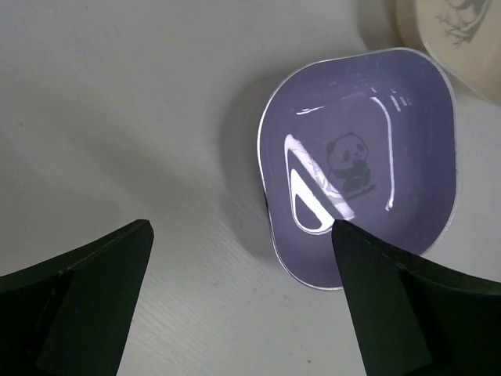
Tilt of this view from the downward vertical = 19°
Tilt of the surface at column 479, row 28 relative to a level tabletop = 3°
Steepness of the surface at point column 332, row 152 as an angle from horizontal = 1°
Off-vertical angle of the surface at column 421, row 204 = 37°
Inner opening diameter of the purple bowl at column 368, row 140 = 6 in
